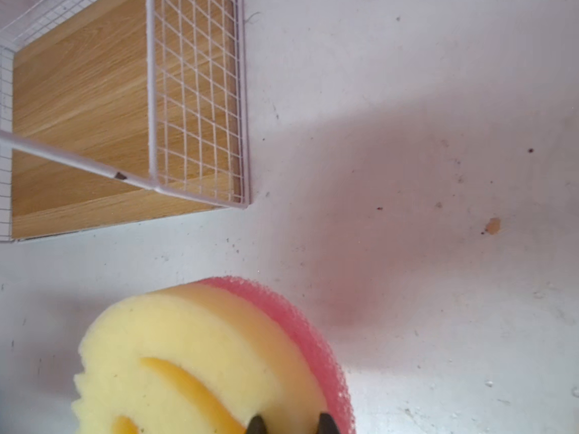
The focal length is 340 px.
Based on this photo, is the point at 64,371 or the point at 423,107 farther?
the point at 64,371

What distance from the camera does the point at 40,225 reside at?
33.0 cm

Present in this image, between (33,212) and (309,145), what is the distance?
295 mm

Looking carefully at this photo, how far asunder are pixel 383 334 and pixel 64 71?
0.356 metres

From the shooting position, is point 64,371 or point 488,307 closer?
point 488,307

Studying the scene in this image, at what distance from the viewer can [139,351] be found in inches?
4.18

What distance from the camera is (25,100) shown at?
35.9 cm

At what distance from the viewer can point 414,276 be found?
183 millimetres

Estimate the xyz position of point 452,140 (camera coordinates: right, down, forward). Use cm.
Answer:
(8.5, -3.7, 18.1)

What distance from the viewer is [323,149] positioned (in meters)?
0.214

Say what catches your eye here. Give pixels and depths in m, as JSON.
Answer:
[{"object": "yellow-faced smiley sponge", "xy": [177, 400], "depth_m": 0.098}]

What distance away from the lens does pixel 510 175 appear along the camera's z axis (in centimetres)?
16.8

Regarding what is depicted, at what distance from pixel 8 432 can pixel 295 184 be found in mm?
418

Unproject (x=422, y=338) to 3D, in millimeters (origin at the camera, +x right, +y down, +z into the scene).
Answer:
(71, 61, 178)

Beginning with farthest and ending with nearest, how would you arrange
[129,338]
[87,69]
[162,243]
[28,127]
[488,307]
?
[28,127]
[87,69]
[162,243]
[488,307]
[129,338]

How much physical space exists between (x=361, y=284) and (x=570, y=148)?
0.115 m

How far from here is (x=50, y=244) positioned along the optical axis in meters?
0.344

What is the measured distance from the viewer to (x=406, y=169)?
0.190 metres
